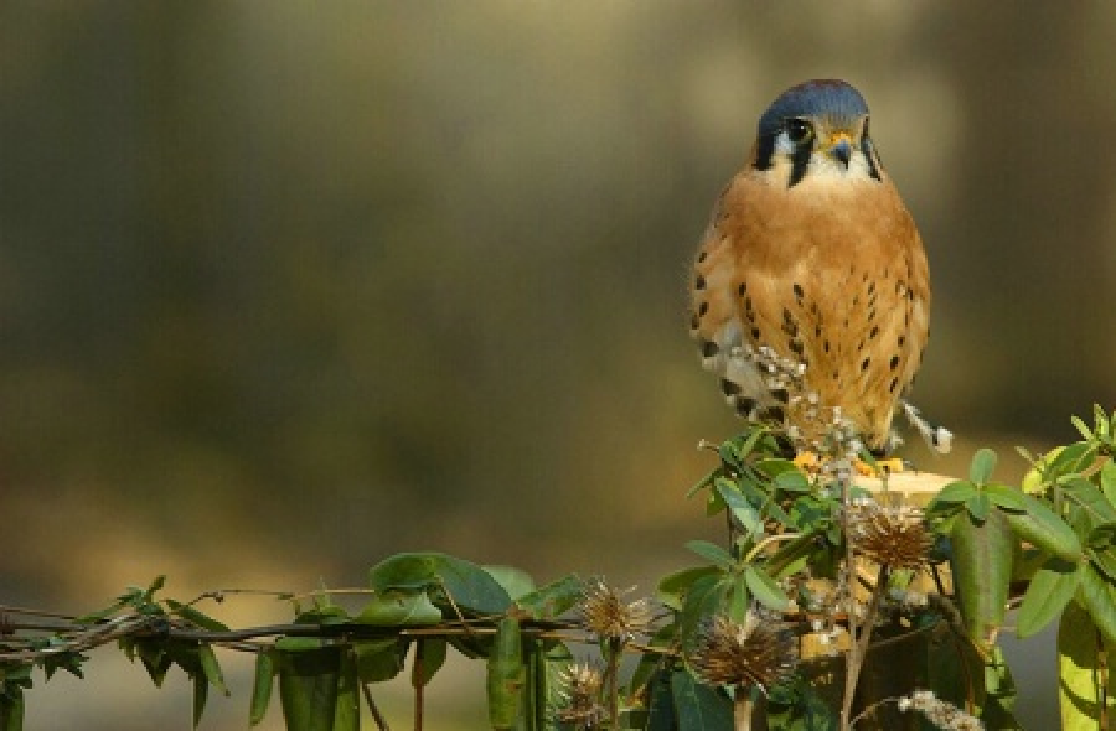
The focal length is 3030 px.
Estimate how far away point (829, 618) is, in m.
0.728
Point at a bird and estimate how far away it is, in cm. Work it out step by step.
Location: (814, 278)
Edge pixels: (799, 85), (824, 442)
Span in pixels = sqrt((824 - 799)^2 + (442 - 85)^2) = 358 px
Real span ≈ 11.8 cm
Depth = focal length * real span / span in pixels = 3030 * 11.8 / 358 = 99.9 cm
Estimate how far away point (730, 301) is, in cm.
101.2
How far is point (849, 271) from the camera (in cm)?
98.9
